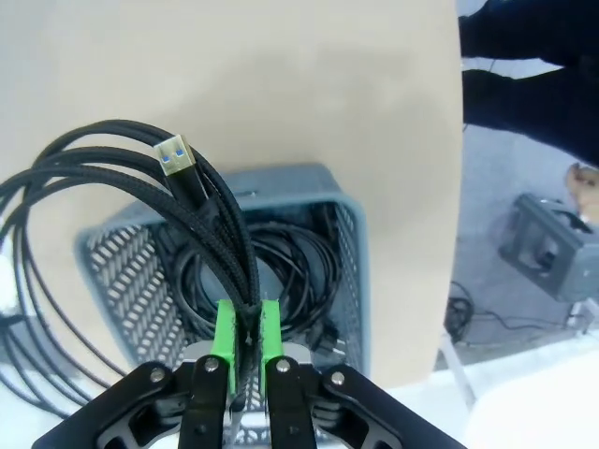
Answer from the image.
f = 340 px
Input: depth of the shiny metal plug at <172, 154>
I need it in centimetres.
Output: 11.4 cm.
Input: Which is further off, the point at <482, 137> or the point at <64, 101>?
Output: The point at <482, 137>.
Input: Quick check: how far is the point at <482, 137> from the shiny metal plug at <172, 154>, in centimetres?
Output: 131.5 cm.
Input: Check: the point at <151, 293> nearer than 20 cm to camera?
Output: No.
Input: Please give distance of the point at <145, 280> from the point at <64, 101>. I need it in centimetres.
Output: 22.1 cm.
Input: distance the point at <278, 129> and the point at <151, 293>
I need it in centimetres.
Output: 21.6 cm.
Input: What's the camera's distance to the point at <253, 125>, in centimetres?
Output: 31.3 cm.
